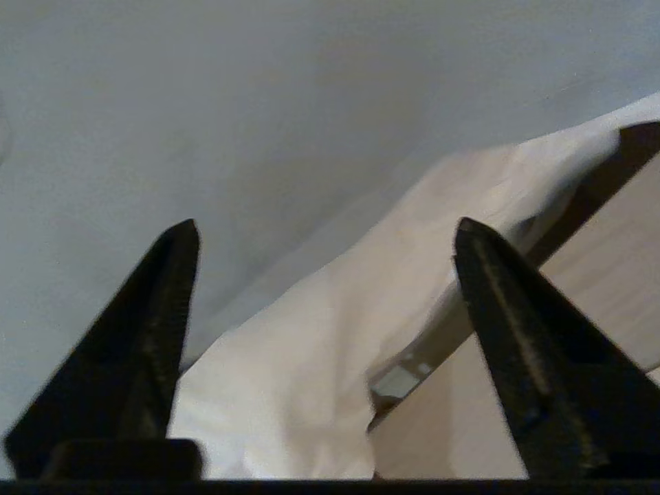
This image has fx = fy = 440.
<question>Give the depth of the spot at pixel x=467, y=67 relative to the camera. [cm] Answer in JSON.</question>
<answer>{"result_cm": 25.8}</answer>
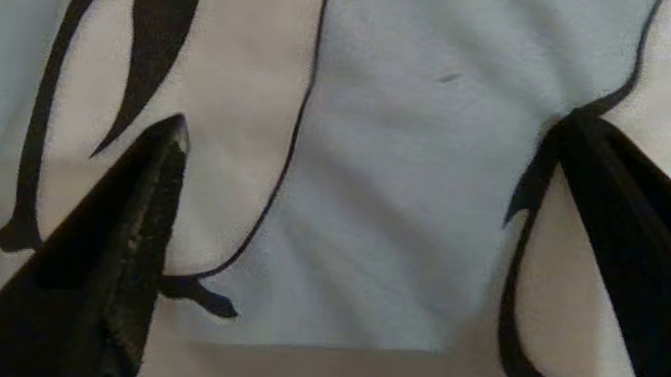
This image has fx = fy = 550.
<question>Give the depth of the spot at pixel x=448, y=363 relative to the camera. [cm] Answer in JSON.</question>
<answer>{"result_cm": 12.0}</answer>
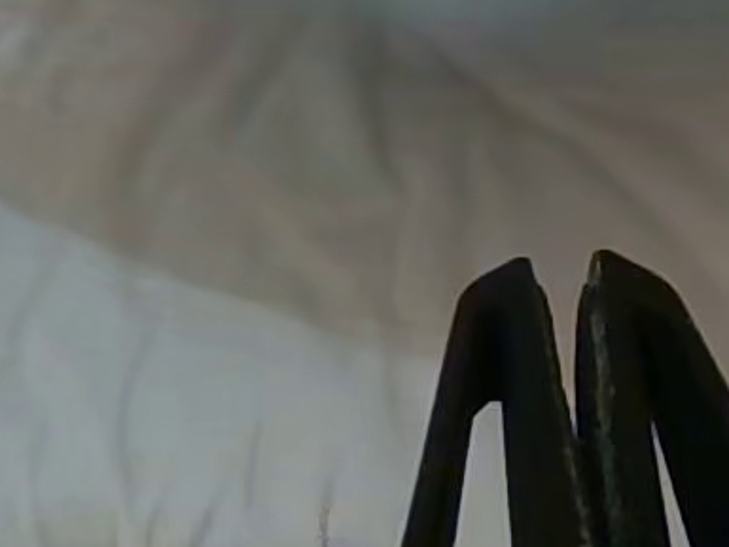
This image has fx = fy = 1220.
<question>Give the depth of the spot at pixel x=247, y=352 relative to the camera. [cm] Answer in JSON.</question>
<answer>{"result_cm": 34.6}</answer>
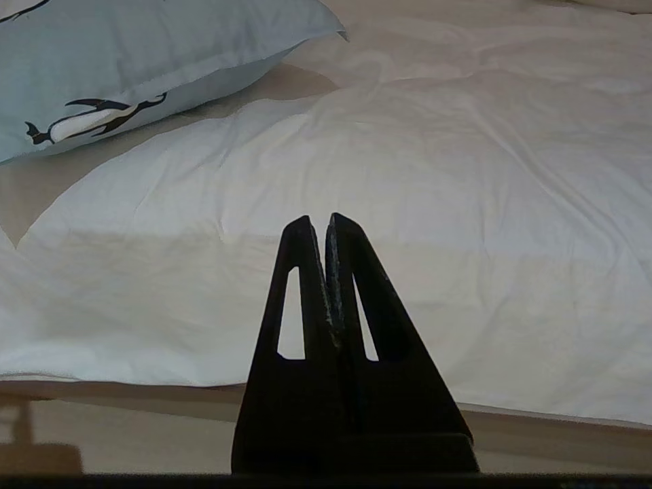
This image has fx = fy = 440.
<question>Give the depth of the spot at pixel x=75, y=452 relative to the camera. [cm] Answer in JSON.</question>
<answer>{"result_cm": 73.3}</answer>
